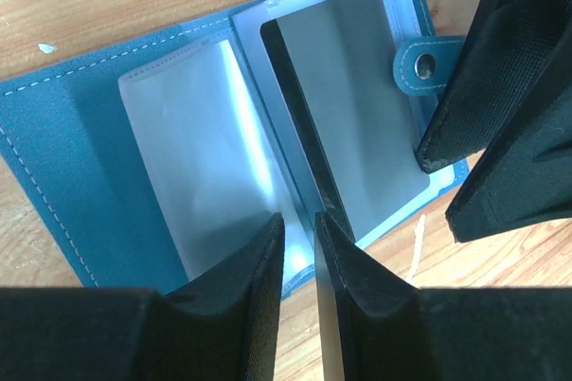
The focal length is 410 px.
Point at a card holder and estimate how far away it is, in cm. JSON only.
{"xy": [237, 118], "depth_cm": 13.8}
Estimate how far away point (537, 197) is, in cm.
12.1
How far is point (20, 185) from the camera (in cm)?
11.7
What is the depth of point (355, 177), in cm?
15.5
